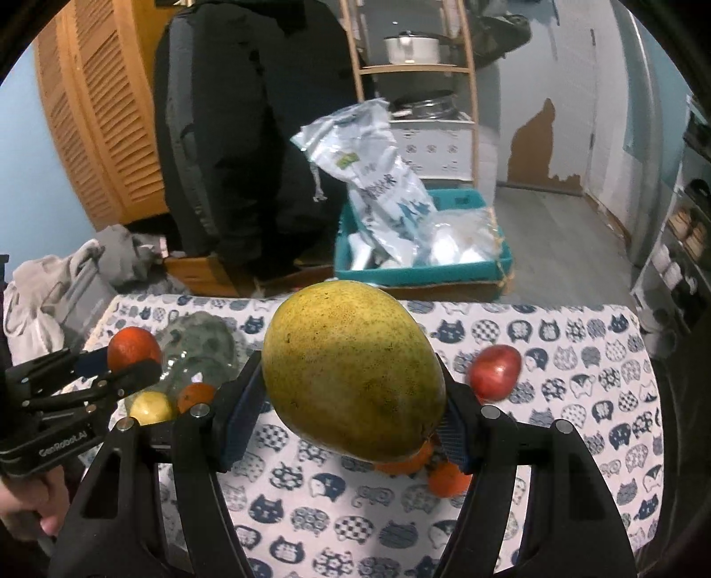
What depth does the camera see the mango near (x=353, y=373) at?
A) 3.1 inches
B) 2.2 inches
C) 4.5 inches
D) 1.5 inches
A
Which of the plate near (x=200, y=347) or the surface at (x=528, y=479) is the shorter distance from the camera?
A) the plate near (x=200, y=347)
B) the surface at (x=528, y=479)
B
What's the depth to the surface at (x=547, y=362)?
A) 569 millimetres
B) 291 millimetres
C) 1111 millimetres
B
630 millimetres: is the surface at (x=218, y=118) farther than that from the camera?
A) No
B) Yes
A
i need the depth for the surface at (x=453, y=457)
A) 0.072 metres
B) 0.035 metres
A
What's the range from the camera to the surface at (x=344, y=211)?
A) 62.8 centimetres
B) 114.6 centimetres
A
